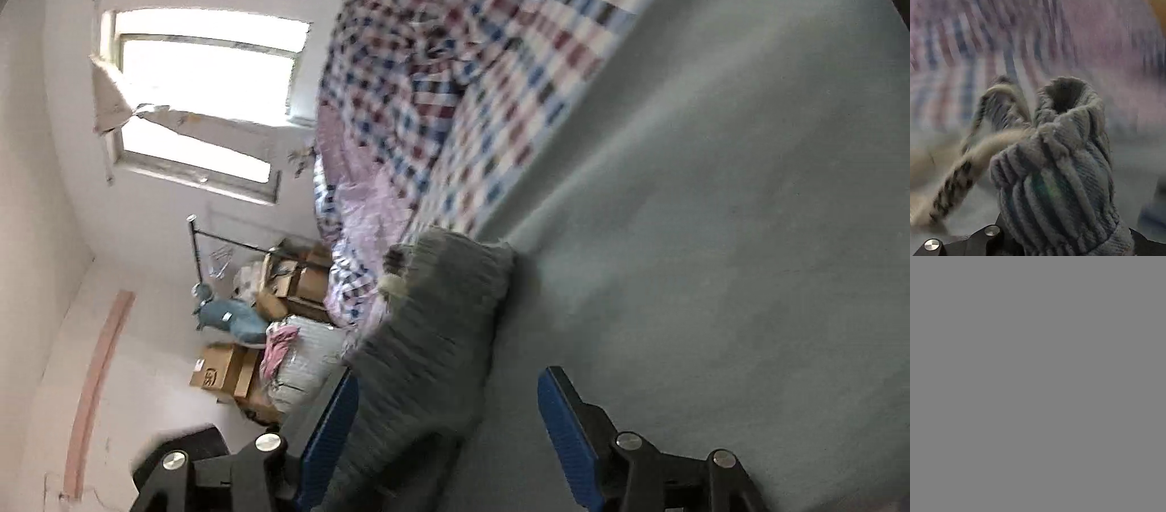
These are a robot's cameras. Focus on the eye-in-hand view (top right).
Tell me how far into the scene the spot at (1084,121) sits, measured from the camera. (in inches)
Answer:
2.8 in.
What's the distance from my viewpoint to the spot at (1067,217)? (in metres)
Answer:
0.062 m.
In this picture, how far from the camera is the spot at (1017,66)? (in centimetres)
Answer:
51.7 cm.
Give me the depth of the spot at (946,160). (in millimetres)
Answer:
223 mm.
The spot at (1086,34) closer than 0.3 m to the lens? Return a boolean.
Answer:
False
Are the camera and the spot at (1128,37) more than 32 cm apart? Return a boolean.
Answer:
True
